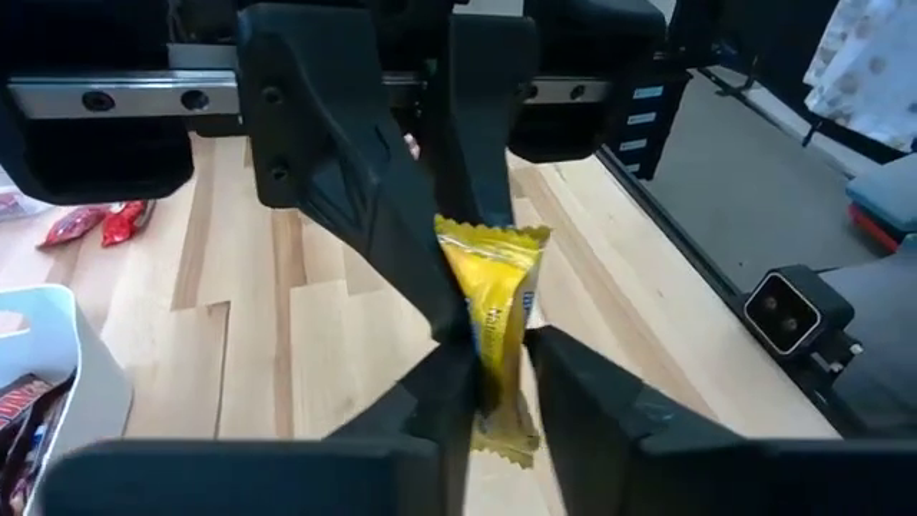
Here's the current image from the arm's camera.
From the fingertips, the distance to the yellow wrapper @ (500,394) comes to 0.016 meters.
